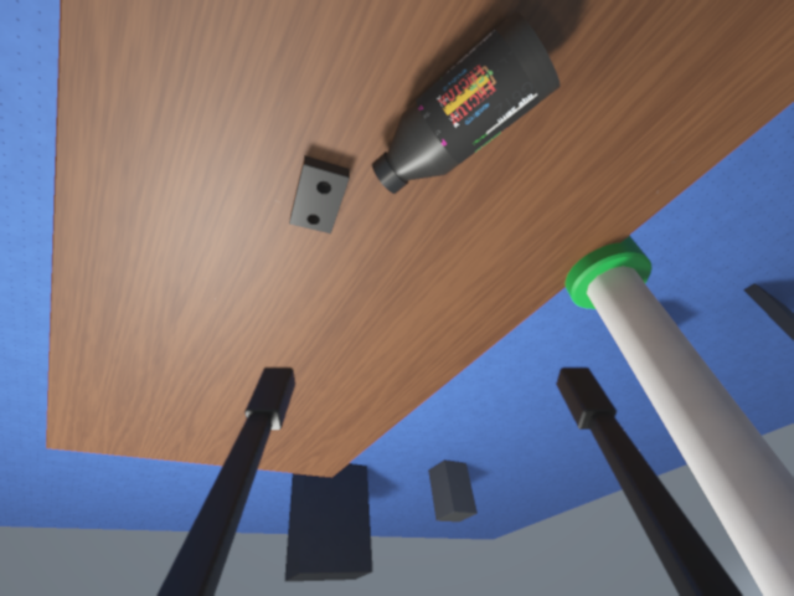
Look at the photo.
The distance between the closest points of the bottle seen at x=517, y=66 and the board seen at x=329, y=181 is 1 inch.
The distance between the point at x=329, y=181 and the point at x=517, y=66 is 6 inches.
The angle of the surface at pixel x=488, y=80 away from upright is 52°.
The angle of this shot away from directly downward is 47°.
